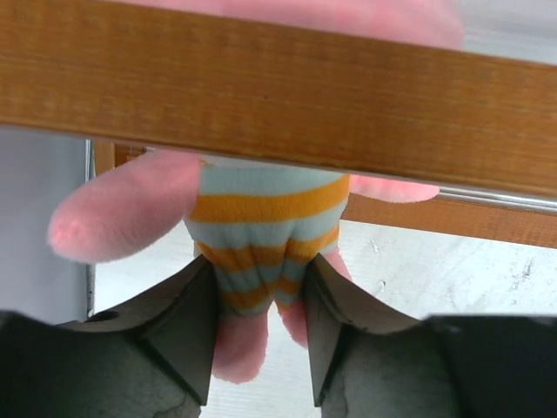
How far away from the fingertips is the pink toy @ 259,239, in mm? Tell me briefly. Right now, the pink toy @ 259,239 is 48 mm from the gripper tips.
